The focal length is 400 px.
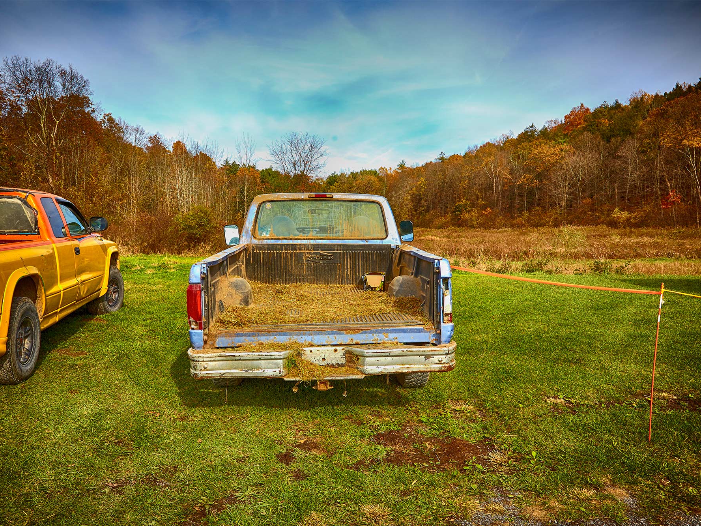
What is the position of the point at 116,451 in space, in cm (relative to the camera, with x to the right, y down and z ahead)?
(-166, 133, 281)

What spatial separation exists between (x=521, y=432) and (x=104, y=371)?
4.10 metres

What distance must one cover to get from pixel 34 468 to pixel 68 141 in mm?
28519

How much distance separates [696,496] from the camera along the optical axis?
2441 mm

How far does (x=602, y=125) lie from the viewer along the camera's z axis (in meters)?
62.8

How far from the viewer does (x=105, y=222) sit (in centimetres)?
599

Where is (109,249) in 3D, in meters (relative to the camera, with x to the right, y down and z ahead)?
(-3.83, -0.22, 6.30)

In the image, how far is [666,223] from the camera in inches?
1578

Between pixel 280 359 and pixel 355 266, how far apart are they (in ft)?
6.96

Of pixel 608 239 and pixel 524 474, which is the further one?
pixel 608 239

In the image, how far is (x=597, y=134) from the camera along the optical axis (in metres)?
60.2

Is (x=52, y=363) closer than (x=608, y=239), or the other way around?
(x=52, y=363)

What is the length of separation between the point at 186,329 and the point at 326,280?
7.89 ft

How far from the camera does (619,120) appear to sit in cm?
5852

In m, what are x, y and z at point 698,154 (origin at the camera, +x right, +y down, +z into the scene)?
(36.32, -11.34, 42.85)

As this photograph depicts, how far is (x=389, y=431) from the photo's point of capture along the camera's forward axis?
3191mm

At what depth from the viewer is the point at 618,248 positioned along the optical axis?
21997 millimetres

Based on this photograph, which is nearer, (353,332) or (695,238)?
(353,332)

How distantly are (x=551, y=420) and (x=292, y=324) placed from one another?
229 cm

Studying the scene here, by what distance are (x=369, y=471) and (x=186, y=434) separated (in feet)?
4.73

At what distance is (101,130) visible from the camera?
112 feet

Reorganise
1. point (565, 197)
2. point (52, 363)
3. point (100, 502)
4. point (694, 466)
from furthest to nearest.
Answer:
1. point (565, 197)
2. point (52, 363)
3. point (694, 466)
4. point (100, 502)

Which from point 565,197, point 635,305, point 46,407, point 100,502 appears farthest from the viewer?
point 565,197
